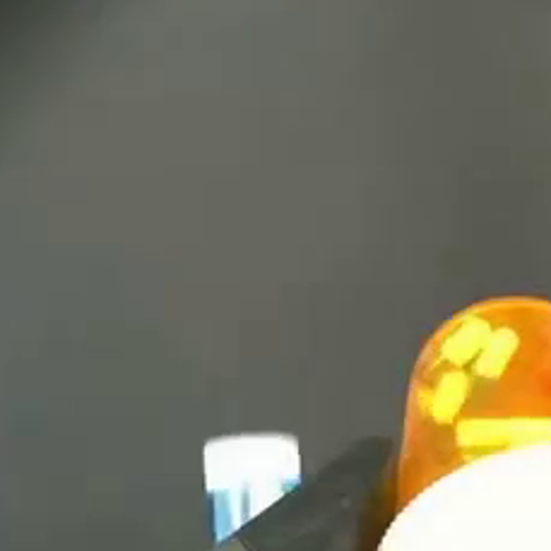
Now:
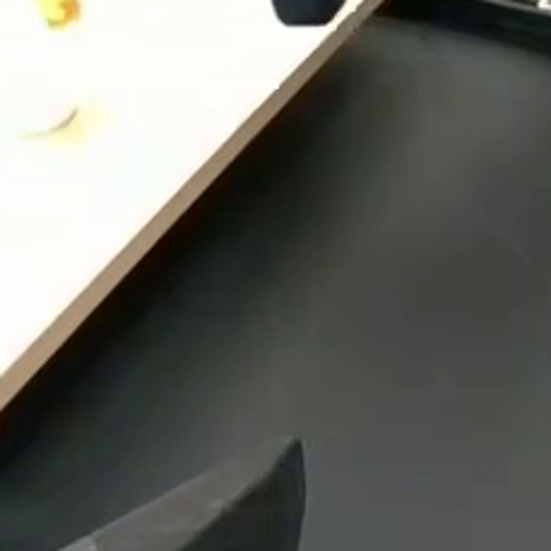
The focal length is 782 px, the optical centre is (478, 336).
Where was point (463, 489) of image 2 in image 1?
[336, 164]
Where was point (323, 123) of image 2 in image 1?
out of view
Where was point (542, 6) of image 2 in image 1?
out of view
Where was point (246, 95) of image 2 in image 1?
out of view
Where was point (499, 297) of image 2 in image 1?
out of view
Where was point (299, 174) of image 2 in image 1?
out of view
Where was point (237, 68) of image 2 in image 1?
out of view
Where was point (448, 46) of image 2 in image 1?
out of view
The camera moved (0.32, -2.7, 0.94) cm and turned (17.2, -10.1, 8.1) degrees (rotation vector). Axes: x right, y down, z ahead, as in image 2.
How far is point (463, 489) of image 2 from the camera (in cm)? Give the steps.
In image 1: (336, 164)
Lens distortion: small
With the camera's turn undone = (336, 164) rotated by (-17.2, 10.1, -8.1) degrees = (472, 414)
Disparity in y = 414 - 489 = -75 px
Pixels from centre = 414 - 336 = 78 px
Depth = (focal length * move down - pixels from centre * move ahead) / disparity = (782 * (-2.7) - 78 * 0.94) / (-75) = (-2111.4 - 73.32) / (-75) = -2184.72 / (-75) = 29.1 cm
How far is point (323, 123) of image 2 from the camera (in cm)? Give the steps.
In image 1: out of view, so can't triangulate
Depth by eye: about 42.5 cm
